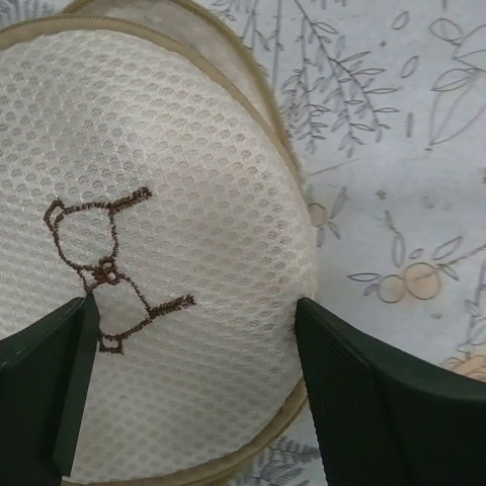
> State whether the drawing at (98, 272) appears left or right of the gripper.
Left.
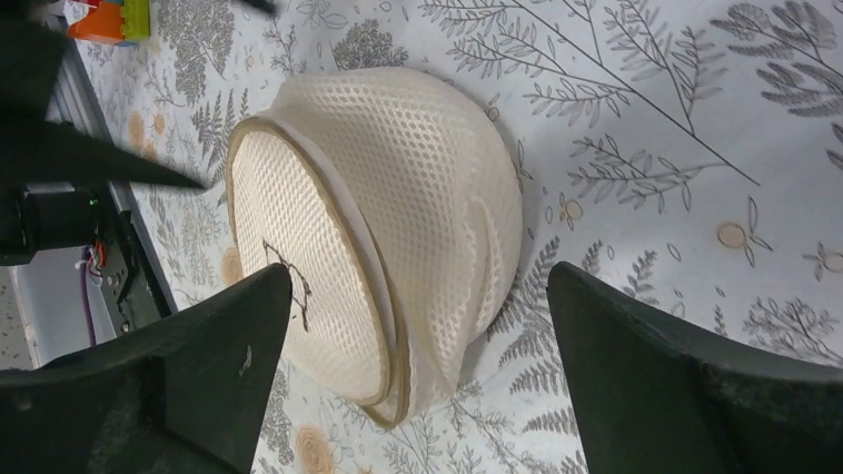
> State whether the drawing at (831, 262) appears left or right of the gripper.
Right.
